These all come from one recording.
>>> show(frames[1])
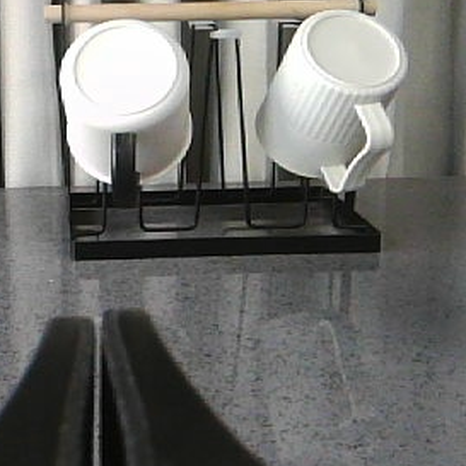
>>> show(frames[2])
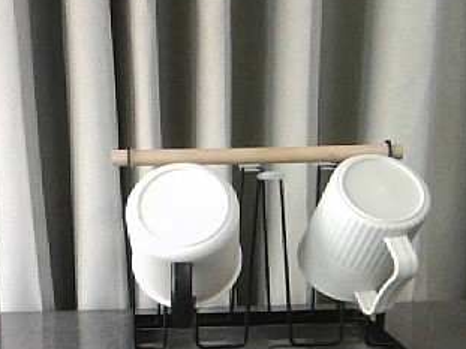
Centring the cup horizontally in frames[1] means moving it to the left.
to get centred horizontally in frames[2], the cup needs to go left.
